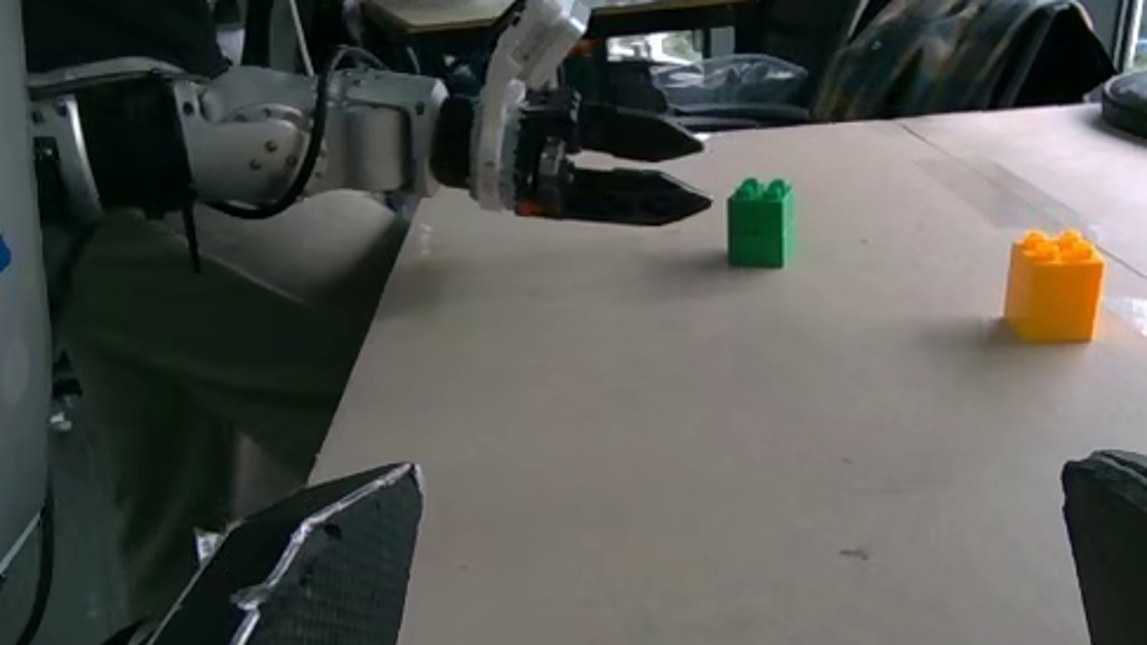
If the image were flipped top to bottom before planning, on which side, left or right, would the green cube near x=761, y=210 appear? right
After turning this image a quarter turn counterclockwise, is the green cube near x=761, y=210 below or above the yellow cube near x=1053, y=290? below
Suppose the yellow cube near x=1053, y=290 gets nudged to the left in the picture; would it end up more centred? yes
